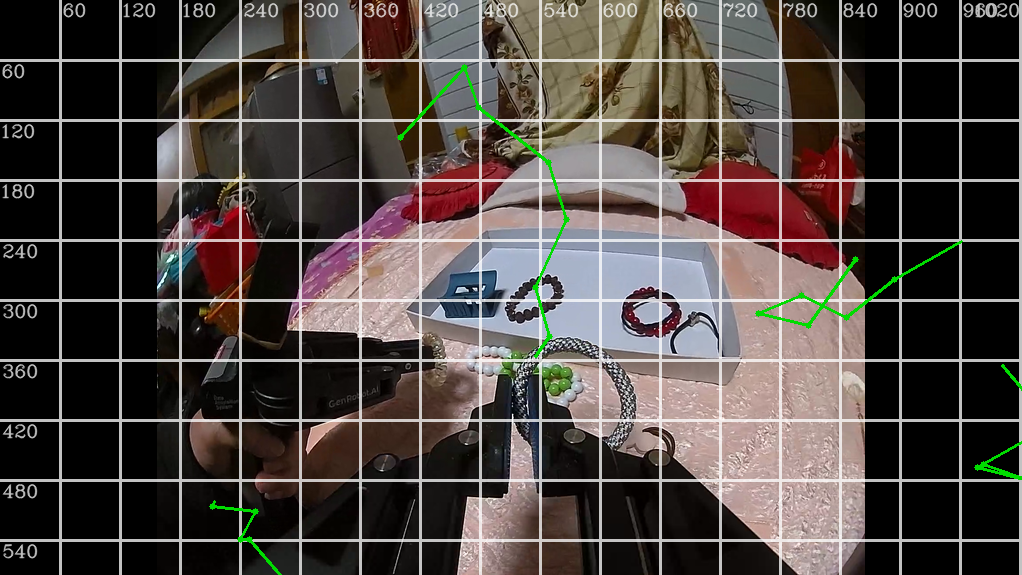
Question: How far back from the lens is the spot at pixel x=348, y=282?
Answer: Around 481 mm.

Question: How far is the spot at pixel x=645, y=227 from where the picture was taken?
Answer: Around 403 mm.

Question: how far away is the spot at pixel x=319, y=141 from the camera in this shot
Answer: Around 976 mm.

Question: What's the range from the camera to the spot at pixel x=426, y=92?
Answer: Around 1048 mm.

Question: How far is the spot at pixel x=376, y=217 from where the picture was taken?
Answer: Around 830 mm.

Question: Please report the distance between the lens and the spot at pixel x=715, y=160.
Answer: Around 690 mm.

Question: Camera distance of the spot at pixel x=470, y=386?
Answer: Around 236 mm.

